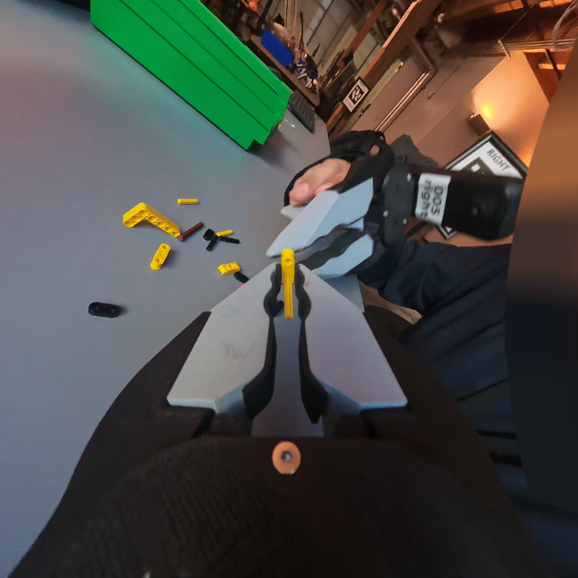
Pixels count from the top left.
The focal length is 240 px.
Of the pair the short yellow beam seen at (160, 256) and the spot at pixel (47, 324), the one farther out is the short yellow beam seen at (160, 256).
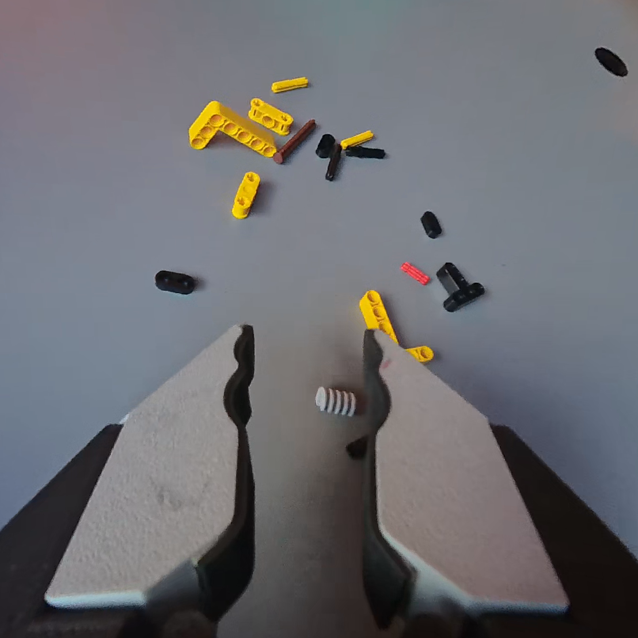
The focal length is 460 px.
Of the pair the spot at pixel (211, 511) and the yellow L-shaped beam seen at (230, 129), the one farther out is the yellow L-shaped beam seen at (230, 129).
